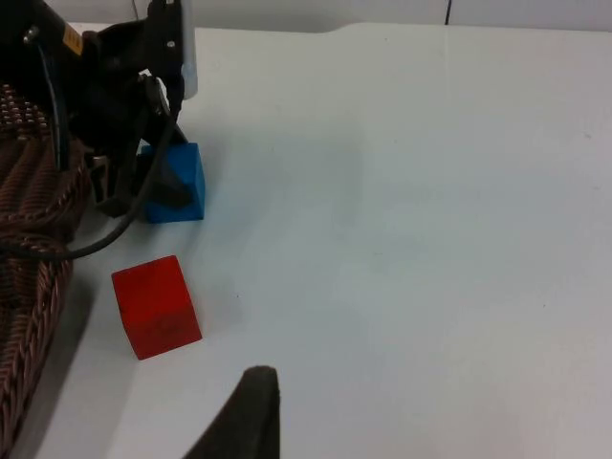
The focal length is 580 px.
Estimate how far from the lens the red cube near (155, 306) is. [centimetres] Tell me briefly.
The distance from the camera to the red cube near (155, 306) is 40.1 cm.
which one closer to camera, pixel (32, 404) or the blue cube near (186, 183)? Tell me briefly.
Depth-wise, of pixel (32, 404) and the blue cube near (186, 183), the nearer is pixel (32, 404).
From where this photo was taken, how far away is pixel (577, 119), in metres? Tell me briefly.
Along the camera's viewing axis, pixel (577, 119) is 0.598 m out.
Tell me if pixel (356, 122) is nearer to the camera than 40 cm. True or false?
false
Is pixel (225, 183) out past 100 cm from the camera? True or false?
false
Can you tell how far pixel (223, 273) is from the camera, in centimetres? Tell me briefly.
Along the camera's viewing axis, pixel (223, 273) is 47.9 cm out.
